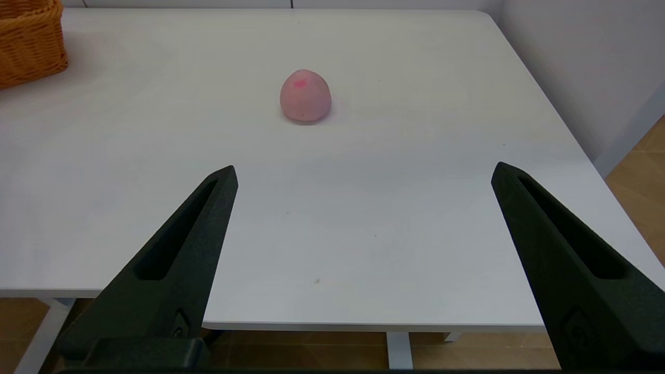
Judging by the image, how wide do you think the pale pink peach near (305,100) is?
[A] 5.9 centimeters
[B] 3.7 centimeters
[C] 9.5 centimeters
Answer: A
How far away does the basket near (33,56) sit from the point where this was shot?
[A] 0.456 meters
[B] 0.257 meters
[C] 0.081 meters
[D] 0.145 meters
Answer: A
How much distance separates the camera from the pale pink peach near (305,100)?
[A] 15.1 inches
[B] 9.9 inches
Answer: A
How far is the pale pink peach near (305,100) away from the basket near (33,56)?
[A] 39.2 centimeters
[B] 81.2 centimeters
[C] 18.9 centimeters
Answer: A
